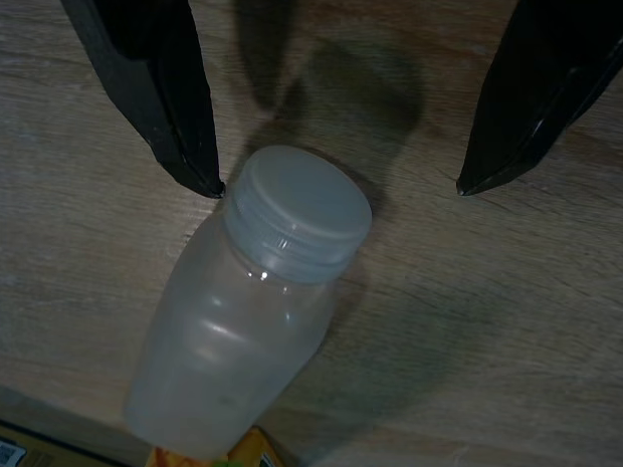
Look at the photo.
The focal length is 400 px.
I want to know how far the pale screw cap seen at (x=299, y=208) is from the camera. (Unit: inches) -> 4.4
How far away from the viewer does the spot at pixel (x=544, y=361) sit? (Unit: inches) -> 6.6
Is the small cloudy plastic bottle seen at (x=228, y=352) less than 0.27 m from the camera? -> yes
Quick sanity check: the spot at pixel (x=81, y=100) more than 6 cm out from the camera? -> yes
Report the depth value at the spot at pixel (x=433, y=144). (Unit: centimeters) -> 12.1
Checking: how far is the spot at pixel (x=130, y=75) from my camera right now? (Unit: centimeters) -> 6.7
